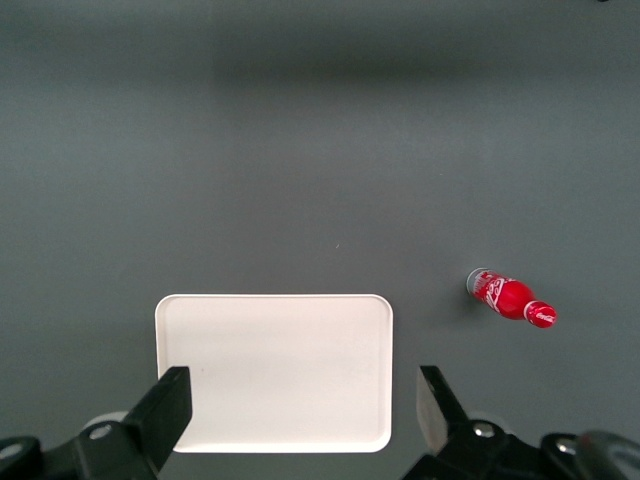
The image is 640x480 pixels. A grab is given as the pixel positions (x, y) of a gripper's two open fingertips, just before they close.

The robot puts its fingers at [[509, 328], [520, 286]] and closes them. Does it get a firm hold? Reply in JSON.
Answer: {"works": false, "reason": "slips"}

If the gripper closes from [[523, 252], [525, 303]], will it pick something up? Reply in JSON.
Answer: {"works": false, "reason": "finger_hits_object"}

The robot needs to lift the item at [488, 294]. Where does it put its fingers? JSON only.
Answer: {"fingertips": [[523, 331], [532, 288]]}

